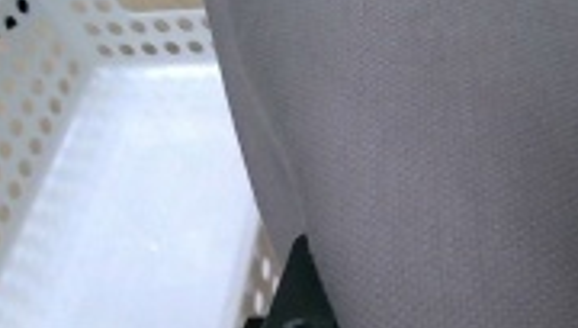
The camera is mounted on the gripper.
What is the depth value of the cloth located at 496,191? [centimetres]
about 8 centimeters
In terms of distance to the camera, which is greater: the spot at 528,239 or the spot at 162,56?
the spot at 162,56
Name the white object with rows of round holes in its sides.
It is a white plastic basket.
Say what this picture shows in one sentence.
A close-up view from a gripper camera shows a piece of grey fabric hanging in front of a white plastic basket with holes in its sides.
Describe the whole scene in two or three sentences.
A grey woven cloth fills the right side of the view, with a dark pointed gripper tip at the bottom edge. On the left is a white basket with rows of round holes in its walls and a smooth, pale bottom. A bit of tan surface shows beyond the basket at the top.
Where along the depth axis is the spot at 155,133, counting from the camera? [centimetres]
about 39 centimeters
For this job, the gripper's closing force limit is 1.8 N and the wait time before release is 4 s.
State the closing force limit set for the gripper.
The gripper's closing force limit is 1.8 N.
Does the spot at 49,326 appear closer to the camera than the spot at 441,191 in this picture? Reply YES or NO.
NO
